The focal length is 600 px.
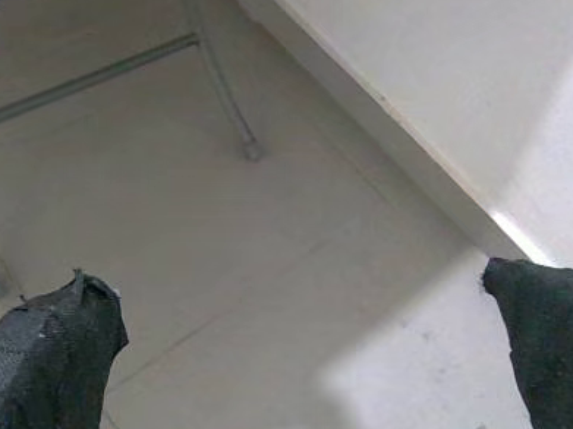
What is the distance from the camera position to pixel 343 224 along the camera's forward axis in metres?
0.935

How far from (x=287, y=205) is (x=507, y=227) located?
36.1cm

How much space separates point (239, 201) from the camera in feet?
2.977

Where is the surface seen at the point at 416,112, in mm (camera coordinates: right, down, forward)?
(222, -173, 1028)

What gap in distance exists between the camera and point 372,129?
3.418 feet

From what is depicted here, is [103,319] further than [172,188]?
No

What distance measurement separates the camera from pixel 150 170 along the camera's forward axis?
2.920 feet

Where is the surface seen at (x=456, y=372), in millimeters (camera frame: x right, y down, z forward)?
(249, 233, 875)

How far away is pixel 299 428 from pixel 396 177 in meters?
0.437

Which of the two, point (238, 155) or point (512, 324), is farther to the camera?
point (238, 155)

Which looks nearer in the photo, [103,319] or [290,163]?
[103,319]

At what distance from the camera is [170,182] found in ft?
2.924

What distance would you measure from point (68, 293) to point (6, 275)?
76.5cm

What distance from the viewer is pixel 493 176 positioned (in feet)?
3.181

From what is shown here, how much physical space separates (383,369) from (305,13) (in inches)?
25.67

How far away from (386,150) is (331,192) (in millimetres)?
150

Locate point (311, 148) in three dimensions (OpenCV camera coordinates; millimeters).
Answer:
(41, -107, 988)

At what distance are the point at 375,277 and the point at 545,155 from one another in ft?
0.985

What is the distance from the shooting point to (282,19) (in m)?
1.067

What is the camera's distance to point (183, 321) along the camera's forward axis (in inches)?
32.02

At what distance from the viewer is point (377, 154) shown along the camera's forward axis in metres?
1.020
